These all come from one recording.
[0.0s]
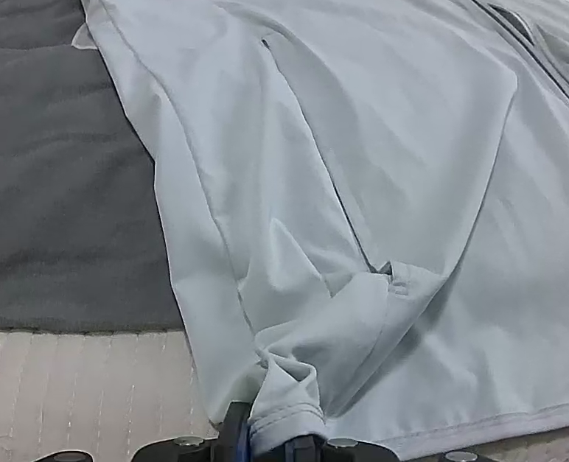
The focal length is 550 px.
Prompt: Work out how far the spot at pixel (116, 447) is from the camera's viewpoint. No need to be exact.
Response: 164mm.

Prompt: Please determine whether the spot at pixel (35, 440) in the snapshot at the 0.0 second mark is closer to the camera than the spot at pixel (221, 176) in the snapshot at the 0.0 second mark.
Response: Yes.

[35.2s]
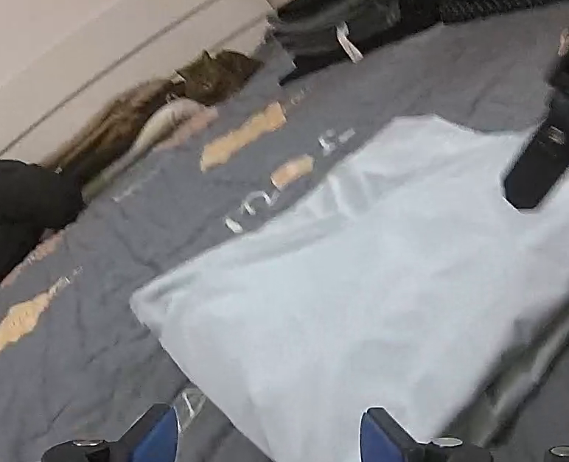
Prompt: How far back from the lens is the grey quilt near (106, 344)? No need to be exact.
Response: 542mm.

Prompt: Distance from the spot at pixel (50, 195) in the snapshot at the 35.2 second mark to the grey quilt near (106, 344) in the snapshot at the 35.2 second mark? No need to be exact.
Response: 1053mm.

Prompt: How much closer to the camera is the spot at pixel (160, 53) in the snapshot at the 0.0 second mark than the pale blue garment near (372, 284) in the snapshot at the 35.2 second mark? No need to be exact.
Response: 44mm.

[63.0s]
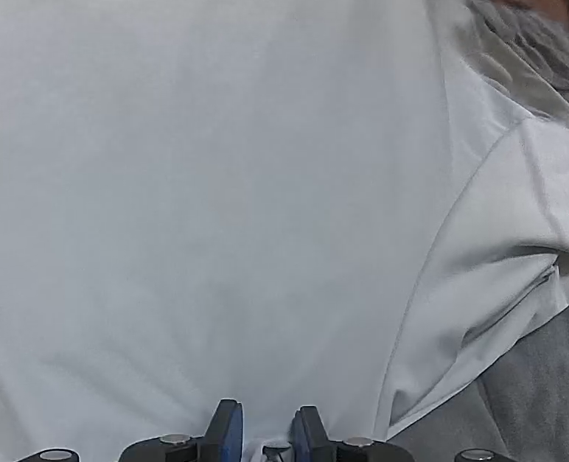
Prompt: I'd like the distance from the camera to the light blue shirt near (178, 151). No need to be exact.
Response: 195mm.

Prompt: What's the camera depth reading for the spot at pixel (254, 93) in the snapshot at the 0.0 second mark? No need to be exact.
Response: 249mm.

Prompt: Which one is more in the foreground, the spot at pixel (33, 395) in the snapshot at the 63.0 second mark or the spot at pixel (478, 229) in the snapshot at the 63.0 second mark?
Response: The spot at pixel (33, 395) in the snapshot at the 63.0 second mark.

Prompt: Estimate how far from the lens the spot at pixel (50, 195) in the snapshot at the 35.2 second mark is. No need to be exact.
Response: 1457mm.

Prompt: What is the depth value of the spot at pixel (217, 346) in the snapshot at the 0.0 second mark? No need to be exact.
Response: 179mm.

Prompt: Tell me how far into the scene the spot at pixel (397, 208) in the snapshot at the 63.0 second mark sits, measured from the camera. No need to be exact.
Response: 198mm.

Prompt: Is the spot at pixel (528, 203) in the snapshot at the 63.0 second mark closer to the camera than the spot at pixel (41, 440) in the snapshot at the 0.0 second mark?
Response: No.

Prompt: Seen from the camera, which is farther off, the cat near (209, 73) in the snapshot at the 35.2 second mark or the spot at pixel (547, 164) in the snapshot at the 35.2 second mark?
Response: The cat near (209, 73) in the snapshot at the 35.2 second mark.

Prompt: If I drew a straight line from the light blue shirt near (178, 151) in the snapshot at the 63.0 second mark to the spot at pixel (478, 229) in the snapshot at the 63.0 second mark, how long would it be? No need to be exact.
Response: 112mm.

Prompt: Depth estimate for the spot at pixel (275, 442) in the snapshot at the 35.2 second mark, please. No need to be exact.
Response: 230mm.

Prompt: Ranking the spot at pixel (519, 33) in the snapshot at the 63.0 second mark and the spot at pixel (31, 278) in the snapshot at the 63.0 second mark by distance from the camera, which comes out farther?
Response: The spot at pixel (519, 33) in the snapshot at the 63.0 second mark.

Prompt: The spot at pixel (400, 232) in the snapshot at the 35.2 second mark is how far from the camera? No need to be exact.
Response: 327mm.

